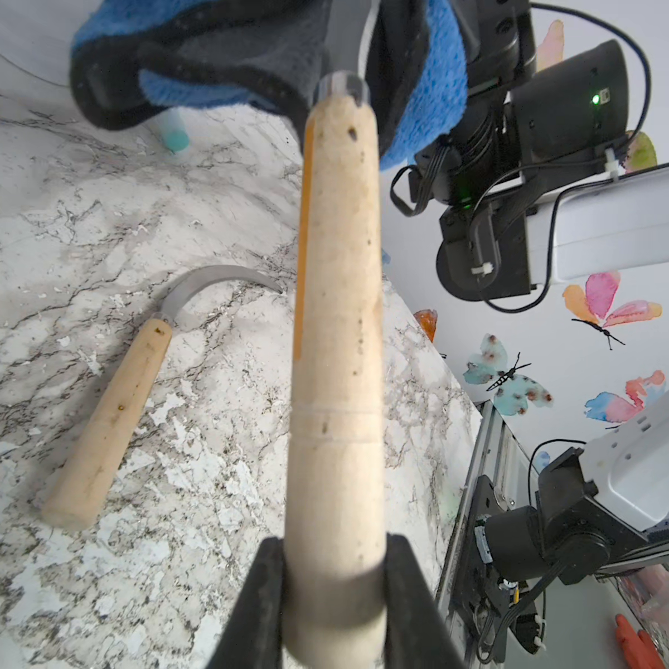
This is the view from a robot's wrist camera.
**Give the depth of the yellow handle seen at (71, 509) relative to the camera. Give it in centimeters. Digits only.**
17.0

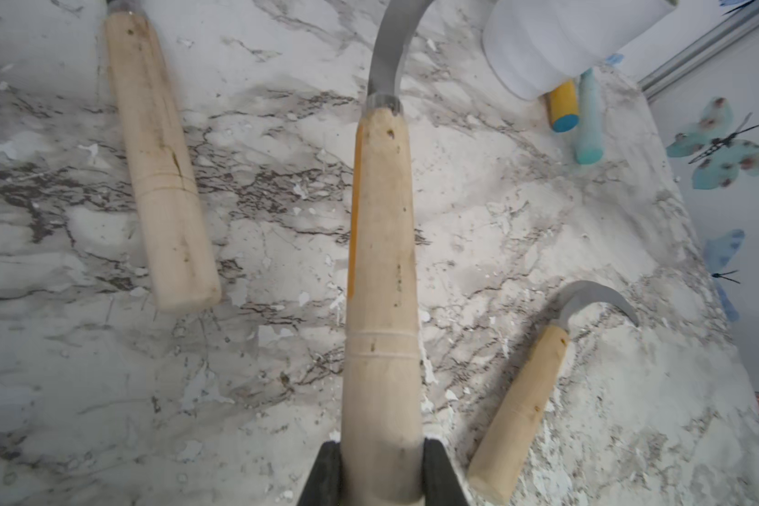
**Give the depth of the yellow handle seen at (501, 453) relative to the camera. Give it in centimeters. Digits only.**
17.4

